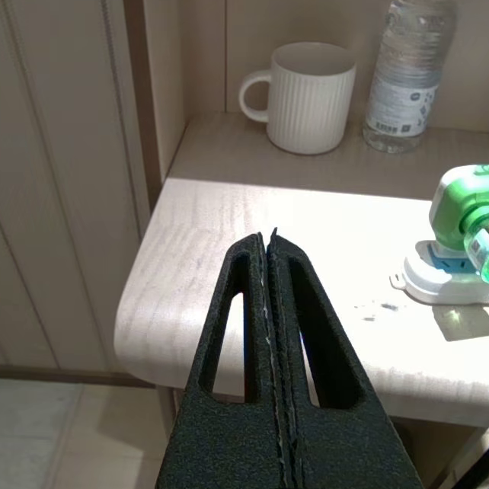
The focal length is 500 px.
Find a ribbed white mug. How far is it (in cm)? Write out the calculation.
Location: (309, 107)
Endpoints: (284, 149), (305, 42)
Apparent size = √((305 − 284)² + (149 − 42)²) = 109 px
Physical size ≈ 12.3 cm
Distance = focal length × physical size / apparent size = 500 × 12.3 / 109 = 56.4 cm
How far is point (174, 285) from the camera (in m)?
0.428
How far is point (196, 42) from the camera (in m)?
0.609
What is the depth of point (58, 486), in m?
1.257
